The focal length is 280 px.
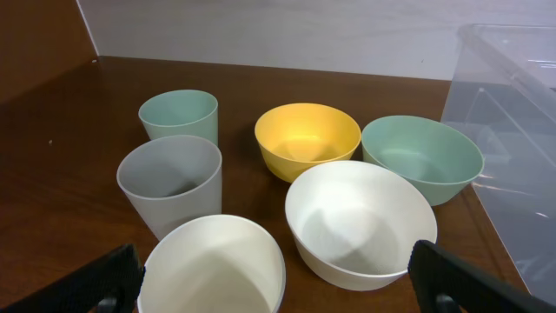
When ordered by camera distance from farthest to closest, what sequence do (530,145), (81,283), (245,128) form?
(245,128) > (530,145) > (81,283)

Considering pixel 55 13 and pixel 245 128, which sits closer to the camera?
pixel 245 128

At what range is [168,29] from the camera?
580mm

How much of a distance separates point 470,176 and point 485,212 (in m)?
0.046

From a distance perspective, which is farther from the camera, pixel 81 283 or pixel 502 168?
pixel 502 168

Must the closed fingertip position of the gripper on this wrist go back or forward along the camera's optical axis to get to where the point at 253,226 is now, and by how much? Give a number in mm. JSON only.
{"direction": "forward", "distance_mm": 76}

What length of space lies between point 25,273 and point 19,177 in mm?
152

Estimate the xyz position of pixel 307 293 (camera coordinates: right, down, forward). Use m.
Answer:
(0.023, 0.109, 0.224)

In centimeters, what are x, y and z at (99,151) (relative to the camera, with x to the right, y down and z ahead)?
(-23.8, -0.7, 36.9)

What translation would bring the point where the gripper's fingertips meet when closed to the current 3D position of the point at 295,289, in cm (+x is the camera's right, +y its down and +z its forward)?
(1.4, 7.3, 13.2)

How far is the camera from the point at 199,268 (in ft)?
0.616

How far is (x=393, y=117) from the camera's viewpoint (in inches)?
13.40

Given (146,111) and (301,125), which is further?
(301,125)

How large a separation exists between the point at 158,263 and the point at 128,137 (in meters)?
0.290

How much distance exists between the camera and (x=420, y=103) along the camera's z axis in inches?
18.40

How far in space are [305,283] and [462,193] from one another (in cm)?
20.4

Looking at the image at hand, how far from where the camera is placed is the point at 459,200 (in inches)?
11.74

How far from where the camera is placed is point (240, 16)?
21.34 inches

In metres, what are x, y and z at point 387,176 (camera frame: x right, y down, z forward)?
(0.099, 0.018, 0.259)

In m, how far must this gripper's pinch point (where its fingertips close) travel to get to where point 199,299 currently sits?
0.133

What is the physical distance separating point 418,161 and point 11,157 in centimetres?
51.7

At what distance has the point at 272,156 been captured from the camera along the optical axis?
29.3cm

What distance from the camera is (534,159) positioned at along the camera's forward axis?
0.214m

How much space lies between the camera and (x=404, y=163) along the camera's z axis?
1.132ft

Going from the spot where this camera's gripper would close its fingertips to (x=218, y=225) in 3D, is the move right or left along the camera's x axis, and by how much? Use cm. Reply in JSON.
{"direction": "left", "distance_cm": 3.8}

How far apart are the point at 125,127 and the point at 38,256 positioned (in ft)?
0.695

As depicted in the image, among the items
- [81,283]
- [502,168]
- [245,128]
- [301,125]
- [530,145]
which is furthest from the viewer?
[245,128]
